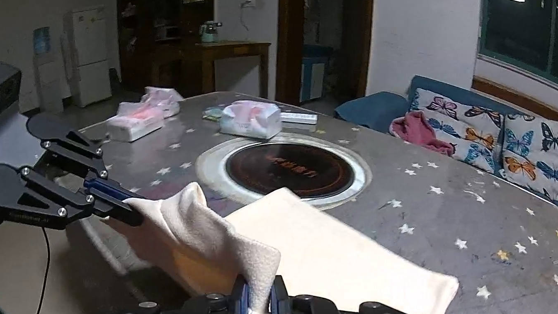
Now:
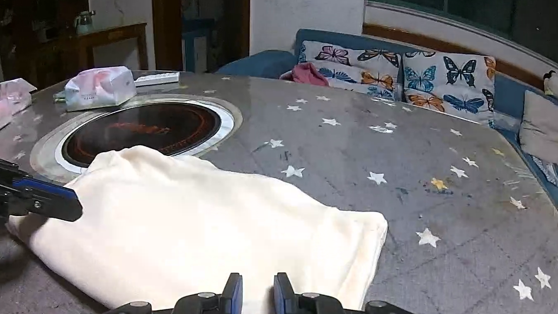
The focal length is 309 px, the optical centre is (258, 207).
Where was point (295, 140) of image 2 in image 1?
[410, 202]
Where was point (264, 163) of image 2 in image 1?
[387, 219]
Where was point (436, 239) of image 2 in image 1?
[489, 294]
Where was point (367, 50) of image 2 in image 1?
[473, 106]
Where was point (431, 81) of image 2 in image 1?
[527, 146]
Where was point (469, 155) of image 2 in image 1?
[535, 234]
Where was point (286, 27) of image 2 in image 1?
[402, 72]
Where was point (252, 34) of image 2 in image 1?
[370, 73]
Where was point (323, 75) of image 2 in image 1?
[432, 126]
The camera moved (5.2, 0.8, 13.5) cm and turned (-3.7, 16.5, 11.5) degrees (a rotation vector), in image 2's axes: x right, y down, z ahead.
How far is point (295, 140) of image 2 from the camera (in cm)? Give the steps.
In image 1: (410, 202)
Lens distortion: too large to triangulate
Depth ≈ 37.3 cm
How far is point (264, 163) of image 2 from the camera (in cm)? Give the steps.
In image 1: (387, 219)
Lens distortion: too large to triangulate
Depth ≈ 32.1 cm
